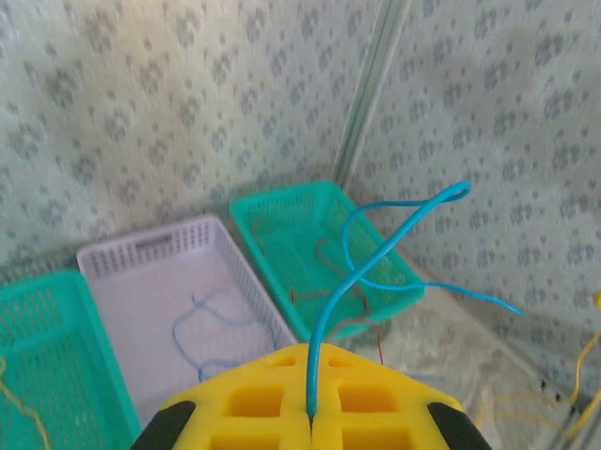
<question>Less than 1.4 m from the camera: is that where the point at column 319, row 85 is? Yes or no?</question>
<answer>yes</answer>
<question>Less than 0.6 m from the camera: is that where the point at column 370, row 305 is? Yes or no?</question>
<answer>no</answer>
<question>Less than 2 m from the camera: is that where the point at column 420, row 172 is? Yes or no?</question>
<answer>yes</answer>
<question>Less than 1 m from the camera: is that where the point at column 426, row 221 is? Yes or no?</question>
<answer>yes</answer>
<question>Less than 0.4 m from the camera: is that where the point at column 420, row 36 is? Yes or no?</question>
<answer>no</answer>
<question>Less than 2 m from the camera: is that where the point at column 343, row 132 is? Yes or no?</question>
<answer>yes</answer>
